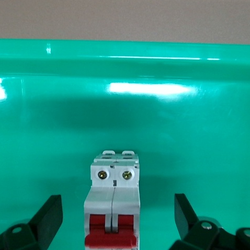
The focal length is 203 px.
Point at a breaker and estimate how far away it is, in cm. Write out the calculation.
Location: (113, 205)
Edge pixels: (85, 200), (140, 200)
Size in the image = 140 - 85 = 55 px
Physical size ≈ 3.6 cm
Depth = focal length × physical size / size in the image = 203 × 3.6 / 55 = 13.3 cm
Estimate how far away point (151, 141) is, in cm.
18.7
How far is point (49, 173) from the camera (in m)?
0.191
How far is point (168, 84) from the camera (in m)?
0.180
